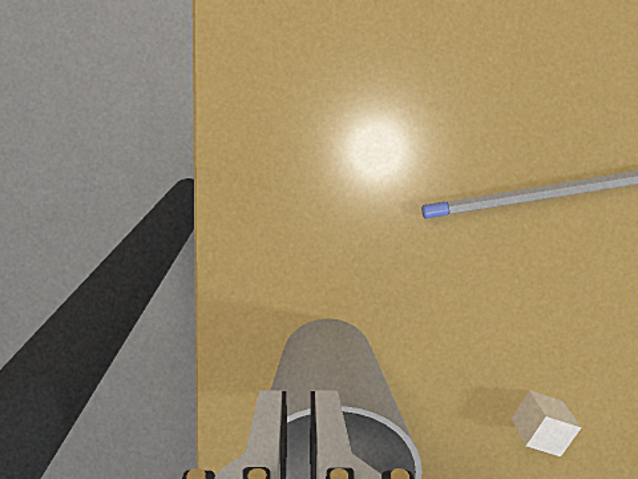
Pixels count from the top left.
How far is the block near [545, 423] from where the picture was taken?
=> 330mm
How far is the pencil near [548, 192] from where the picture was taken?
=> 291mm
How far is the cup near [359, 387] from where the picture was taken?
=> 250mm
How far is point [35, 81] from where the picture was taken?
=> 1037mm
